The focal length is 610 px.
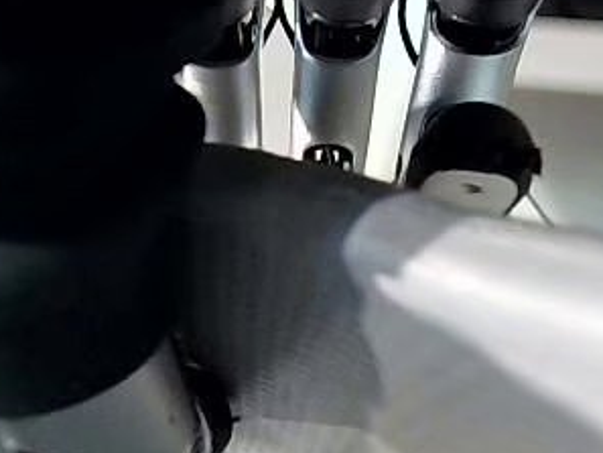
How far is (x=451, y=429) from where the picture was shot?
0.070 meters

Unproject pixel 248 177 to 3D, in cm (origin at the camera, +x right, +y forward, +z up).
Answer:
(-0.6, 7.0, 0.6)

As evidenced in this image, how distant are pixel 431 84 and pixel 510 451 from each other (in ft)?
0.205

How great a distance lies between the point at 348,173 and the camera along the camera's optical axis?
7.1cm

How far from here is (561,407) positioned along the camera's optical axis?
62 mm

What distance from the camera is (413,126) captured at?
11.4cm

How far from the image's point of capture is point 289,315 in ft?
0.232

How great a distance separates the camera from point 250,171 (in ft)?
0.231

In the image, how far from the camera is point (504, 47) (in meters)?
0.097

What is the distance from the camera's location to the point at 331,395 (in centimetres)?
7.5

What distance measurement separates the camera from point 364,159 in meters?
0.138

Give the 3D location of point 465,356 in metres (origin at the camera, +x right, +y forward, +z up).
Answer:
(0.017, 0.064, -0.013)

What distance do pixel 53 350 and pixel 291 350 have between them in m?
0.031

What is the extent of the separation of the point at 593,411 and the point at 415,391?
0.018 metres

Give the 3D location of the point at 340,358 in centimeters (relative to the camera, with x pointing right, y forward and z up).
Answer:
(0.4, 7.2, -1.5)
